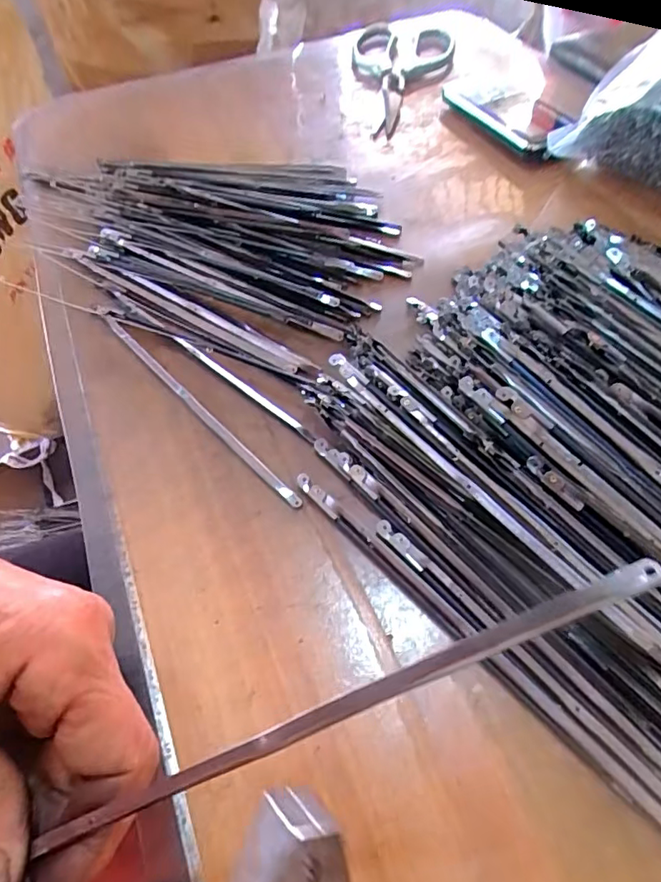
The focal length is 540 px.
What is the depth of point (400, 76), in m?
0.493
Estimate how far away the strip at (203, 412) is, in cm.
28.7
